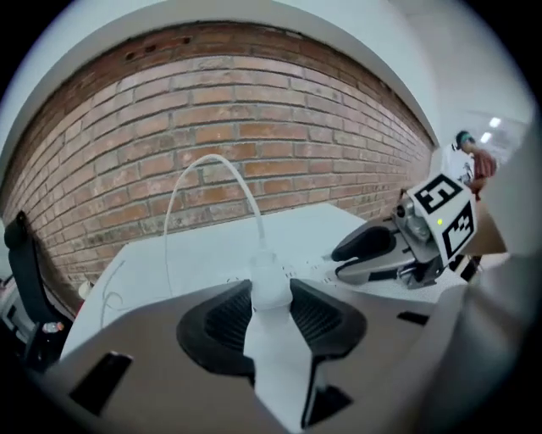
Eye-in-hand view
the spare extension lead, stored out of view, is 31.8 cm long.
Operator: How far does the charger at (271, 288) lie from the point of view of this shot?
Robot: 3.7 in.
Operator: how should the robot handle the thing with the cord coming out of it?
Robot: hold it gently by its solid body and keep the cord slack so it doesn't get yanked or snagged.
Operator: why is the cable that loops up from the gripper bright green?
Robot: it's not green, it's white
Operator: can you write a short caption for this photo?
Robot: a robot gripper holds a small corded object over a table, with a second gripper close by.
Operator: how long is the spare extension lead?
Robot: 31.8 cm
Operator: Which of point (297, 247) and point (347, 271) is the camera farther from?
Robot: Point (297, 247).
